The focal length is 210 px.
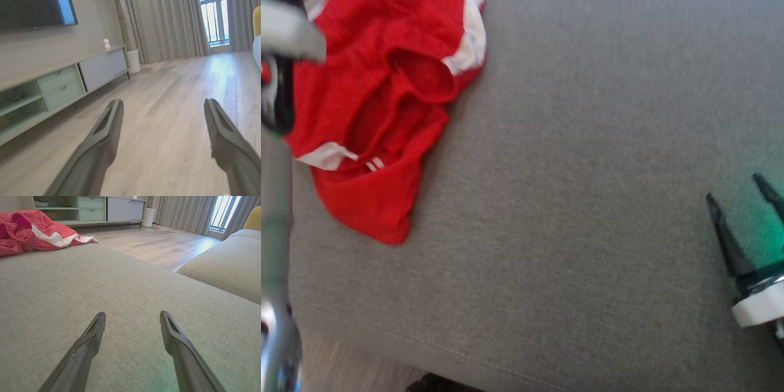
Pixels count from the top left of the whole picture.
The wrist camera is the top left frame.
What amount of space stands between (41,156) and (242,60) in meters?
2.52

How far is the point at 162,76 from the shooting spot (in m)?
2.74

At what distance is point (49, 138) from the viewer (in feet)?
5.88

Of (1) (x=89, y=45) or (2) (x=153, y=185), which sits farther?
(1) (x=89, y=45)

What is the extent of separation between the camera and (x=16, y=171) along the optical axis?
142.6 centimetres

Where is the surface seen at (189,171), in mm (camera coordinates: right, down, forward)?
(293, 362, 994)

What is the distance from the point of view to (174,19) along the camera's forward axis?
345.8cm

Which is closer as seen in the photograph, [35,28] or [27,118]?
[27,118]

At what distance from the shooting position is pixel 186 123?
1.43 metres

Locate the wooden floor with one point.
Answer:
(183,71)

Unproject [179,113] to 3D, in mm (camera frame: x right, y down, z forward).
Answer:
(386, 126, 1600)

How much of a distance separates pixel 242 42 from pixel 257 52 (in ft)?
4.67

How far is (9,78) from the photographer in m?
1.98

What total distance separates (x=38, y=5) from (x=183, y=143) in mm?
1942

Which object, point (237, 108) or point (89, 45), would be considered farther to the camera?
point (89, 45)

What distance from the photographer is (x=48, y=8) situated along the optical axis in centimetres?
223.3

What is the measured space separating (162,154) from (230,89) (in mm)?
1028

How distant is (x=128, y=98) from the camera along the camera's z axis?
2266 millimetres
